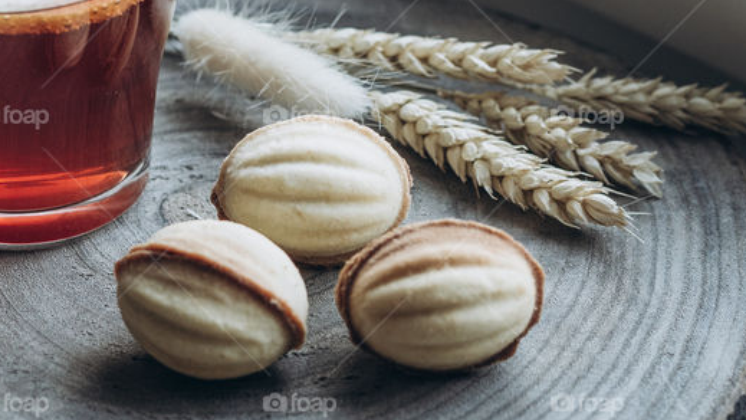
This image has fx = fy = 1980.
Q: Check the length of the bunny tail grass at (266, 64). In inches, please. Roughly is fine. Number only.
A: 2
